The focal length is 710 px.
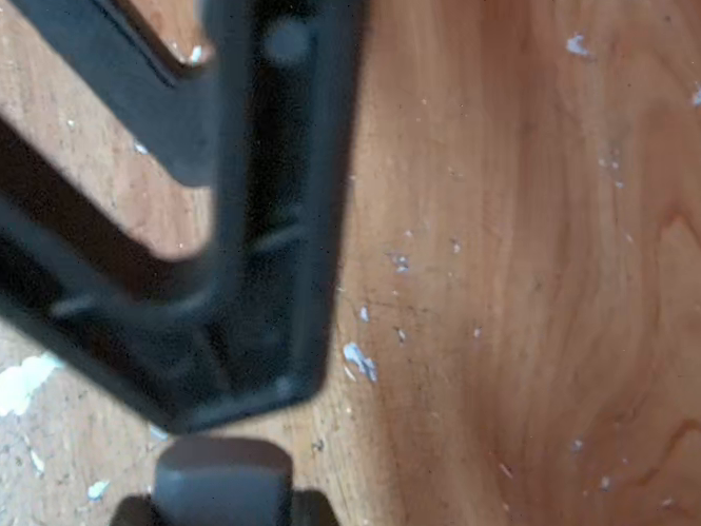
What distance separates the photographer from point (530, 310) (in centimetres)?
16.7

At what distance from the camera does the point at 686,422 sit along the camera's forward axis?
171 millimetres

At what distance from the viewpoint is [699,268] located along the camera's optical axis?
0.171 metres

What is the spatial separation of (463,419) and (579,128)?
0.213ft

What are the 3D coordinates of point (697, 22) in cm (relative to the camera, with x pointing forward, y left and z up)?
(16.9, -7.6, 5.2)

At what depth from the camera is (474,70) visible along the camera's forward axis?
6.47 inches

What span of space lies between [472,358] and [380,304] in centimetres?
2.2

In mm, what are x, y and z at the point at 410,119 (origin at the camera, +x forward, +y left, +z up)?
(163, -13, 31)

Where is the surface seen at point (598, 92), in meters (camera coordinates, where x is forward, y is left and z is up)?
(0.168, -0.054, 0.037)

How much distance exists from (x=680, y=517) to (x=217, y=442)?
0.369 ft

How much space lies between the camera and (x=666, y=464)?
6.73 inches

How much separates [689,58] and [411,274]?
0.077m

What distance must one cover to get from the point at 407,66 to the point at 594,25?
1.69 inches

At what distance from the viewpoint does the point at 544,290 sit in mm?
167

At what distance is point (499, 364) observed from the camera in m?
0.167

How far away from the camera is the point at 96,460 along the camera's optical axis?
0.158 metres

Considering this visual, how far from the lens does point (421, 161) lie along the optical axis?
0.164 meters
